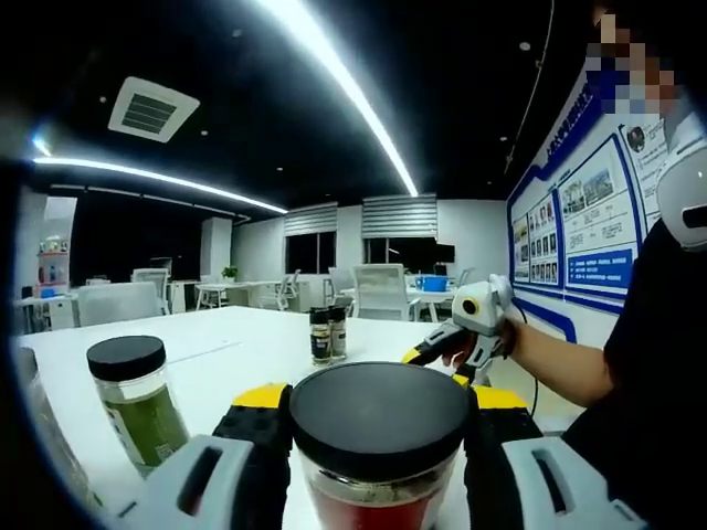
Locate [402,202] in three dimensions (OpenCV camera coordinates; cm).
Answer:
(61.7, -163.8, 452.4)

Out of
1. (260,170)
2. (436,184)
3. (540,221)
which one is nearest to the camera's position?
(540,221)

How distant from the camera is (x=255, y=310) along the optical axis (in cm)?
99.2

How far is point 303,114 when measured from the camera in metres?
1.921

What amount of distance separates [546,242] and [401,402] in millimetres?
2933

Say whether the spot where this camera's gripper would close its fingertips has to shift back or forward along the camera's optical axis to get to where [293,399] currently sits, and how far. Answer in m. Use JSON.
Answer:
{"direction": "back", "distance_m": 0.039}

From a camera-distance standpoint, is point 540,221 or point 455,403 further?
point 540,221

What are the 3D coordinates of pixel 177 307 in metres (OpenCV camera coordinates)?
(-4.224, 0.523, 3.729)

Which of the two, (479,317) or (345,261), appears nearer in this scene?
(479,317)

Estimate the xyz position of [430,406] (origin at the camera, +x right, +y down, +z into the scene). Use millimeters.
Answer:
(23, 50, 83)

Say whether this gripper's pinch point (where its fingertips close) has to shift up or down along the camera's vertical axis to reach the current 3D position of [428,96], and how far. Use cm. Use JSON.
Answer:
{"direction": "up", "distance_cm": 190.0}

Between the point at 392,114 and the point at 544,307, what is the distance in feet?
9.102

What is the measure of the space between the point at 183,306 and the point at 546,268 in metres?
6.471

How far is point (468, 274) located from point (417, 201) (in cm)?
176.6

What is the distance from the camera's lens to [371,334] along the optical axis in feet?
2.205

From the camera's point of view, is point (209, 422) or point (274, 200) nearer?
point (209, 422)

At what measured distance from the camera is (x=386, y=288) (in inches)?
75.05

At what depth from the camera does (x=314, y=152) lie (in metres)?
2.810

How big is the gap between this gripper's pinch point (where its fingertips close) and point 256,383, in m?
0.289

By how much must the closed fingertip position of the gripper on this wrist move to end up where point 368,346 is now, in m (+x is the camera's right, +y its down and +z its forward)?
(-0.007, 0.103, 0.431)

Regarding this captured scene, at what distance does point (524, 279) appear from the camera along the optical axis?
294.6 centimetres

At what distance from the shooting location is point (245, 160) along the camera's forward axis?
2.670 metres

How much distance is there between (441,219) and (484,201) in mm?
966

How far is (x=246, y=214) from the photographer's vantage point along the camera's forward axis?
5.237 m

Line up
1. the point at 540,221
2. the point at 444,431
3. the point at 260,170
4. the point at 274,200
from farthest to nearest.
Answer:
the point at 274,200 > the point at 260,170 > the point at 540,221 > the point at 444,431

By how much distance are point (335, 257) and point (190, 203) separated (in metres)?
3.666

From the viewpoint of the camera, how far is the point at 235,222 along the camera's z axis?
18.480 feet
